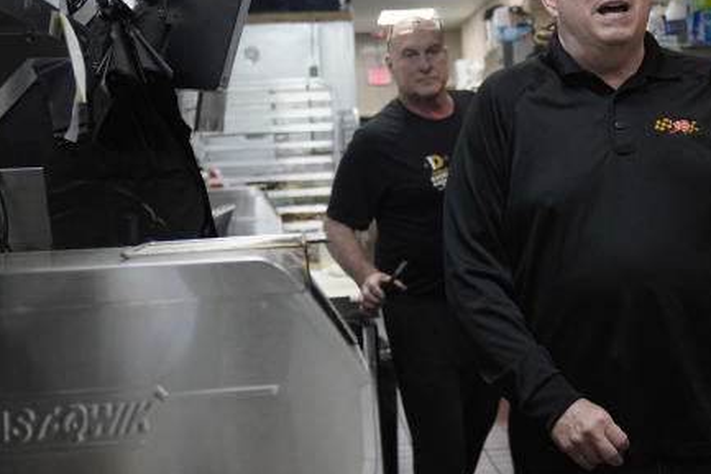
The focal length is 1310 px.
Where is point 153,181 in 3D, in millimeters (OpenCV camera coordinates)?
(-389, -106, 2579)

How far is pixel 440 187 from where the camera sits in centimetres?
410

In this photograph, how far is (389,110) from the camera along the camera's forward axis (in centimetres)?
425

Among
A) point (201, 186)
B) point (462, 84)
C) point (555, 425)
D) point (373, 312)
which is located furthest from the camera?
point (462, 84)

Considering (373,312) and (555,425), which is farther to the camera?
(373,312)

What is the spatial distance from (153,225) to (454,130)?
1.82m

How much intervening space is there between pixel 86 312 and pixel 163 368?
90 mm

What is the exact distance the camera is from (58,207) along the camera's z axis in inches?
101

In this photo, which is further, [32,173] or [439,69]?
[439,69]

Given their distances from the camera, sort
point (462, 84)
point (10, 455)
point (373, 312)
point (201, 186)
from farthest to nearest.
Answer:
point (462, 84), point (373, 312), point (201, 186), point (10, 455)

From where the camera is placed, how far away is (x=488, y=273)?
234 cm

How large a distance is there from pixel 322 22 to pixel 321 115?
2.49m

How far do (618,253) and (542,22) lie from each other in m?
5.31

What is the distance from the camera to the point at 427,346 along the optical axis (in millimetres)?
4131

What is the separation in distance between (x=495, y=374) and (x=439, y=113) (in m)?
2.00

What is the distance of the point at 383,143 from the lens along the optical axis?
4.16m

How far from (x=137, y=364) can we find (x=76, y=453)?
0.11 metres

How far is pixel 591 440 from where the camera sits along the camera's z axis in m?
2.16

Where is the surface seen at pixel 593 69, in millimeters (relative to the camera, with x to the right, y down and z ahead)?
(432, -302, 2384)

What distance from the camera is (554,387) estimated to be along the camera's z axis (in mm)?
2195

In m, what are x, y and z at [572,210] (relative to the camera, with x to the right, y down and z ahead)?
(0.38, -0.05, 2.29)

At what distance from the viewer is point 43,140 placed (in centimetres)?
272

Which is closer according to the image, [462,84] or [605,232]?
[605,232]
